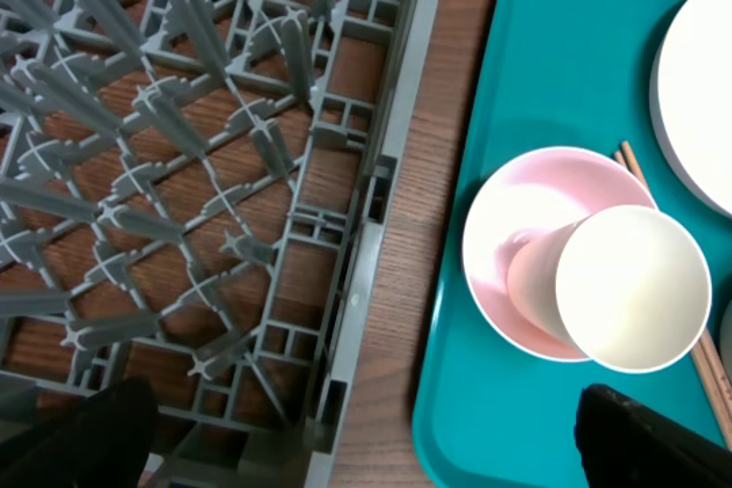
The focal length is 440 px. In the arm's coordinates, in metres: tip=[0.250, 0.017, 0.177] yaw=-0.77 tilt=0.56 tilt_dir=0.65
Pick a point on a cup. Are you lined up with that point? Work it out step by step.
Cup: at (609, 277)
Spot straight below the gripper: (346, 349)
Gap right in the picture ≈ 0.128 m
Gap up in the picture ≈ 0.031 m
Picture right, in the arm's axes = (cos(yaw), sin(yaw)) = (cos(-0.77), sin(-0.77)) = (0.718, -0.696)
Picture up, in the arm's axes = (-sin(yaw), cos(yaw)) = (0.696, 0.718)
Move = gap right × picture right + gap up × picture up = 0.128 × (0.718, -0.696) + 0.031 × (0.696, 0.718) = (0.113, -0.067) m
Target = tip + move = (0.250, 0.017) + (0.113, -0.067) = (0.363, -0.050) m
Distance to move = √(0.113² + (-0.067)²) = 0.131 m
Lined up (within 0.02 m)? 0.131 ≥ 0.02, so no
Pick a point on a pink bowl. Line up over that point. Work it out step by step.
Pink bowl: at (559, 183)
Spot straight below the gripper: (346, 349)
Gap right in the picture ≈ 0.134 m
Gap up in the picture ≈ 0.091 m
Picture right, in the arm's axes = (cos(yaw), sin(yaw)) = (cos(-0.77), sin(-0.77)) = (0.718, -0.696)
Picture up, in the arm's axes = (-sin(yaw), cos(yaw)) = (0.696, 0.718)
Move = gap right × picture right + gap up × picture up = 0.134 × (0.718, -0.696) + 0.091 × (0.696, 0.718) = (0.160, -0.028) m
Target = tip + move = (0.250, 0.017) + (0.160, -0.028) = (0.410, -0.011) m
Distance to move = √(0.160² + (-0.028)²) = 0.162 m
Lined up before the move (within 0.02 m)? 0.162 ≥ 0.02, so no
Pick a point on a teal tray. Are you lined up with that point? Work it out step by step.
Teal tray: at (561, 95)
Spot straight below the gripper: (346, 349)
Gap right in the picture ≈ 0.150 m
Gap up in the picture ≈ 0.158 m
Picture right, in the arm's axes = (cos(yaw), sin(yaw)) = (cos(-0.77), sin(-0.77)) = (0.718, -0.696)
Picture up, in the arm's axes = (-sin(yaw), cos(yaw)) = (0.696, 0.718)
Move = gap right × picture right + gap up × picture up = 0.150 × (0.718, -0.696) + 0.158 × (0.696, 0.718) = (0.218, 0.009) m
Target = tip + move = (0.250, 0.017) + (0.218, 0.009) = (0.468, 0.026) m
Distance to move = √(0.218² + 0.009²) = 0.218 m
Lined up (within 0.02 m)? 0.218 ≥ 0.02, so no
